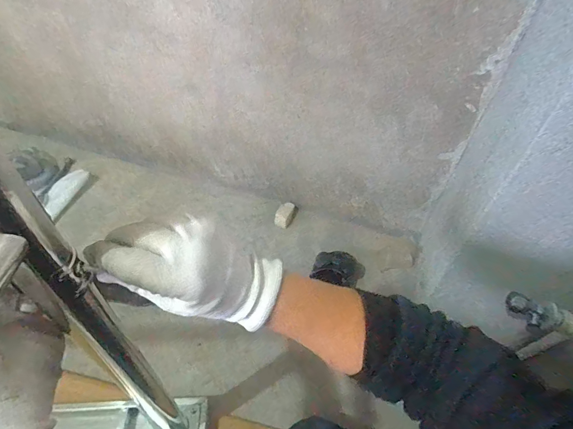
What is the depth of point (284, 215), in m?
1.036
